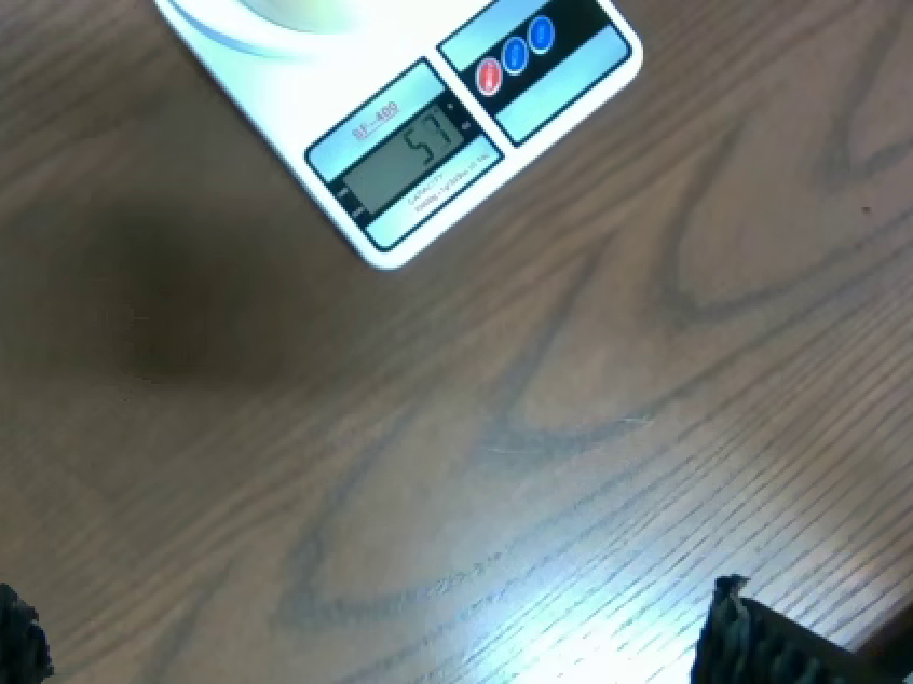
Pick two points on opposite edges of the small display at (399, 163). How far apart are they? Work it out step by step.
Real size ≈ 5.3 cm
Endpoints: (356, 198), (452, 121)
Size in the image = √((452 - 356)² + (198 - 121)²) = 123 px
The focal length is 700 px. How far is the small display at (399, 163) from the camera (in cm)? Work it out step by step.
Distance from the camera = focal length × real size / size in the image = 700 × 5.3 / 123 = 30.2 cm
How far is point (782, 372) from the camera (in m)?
0.301
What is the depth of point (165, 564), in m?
0.305
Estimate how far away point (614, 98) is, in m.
0.314
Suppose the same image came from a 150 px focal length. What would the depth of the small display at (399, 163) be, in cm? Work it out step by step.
Distance from the camera = focal length × real size / size in the image = 150 × 5.3 / 123 = 6.5 cm
